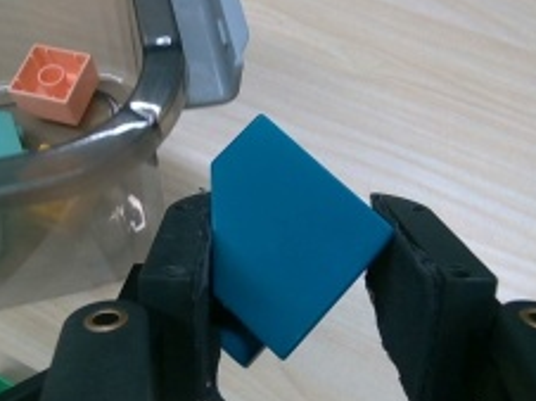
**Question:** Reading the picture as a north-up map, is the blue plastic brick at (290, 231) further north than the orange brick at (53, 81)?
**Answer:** no

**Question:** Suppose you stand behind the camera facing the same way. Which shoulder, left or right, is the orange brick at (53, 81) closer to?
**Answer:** left

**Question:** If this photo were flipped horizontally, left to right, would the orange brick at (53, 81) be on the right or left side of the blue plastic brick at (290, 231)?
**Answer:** right

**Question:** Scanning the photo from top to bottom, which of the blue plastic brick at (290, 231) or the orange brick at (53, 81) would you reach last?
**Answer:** the blue plastic brick

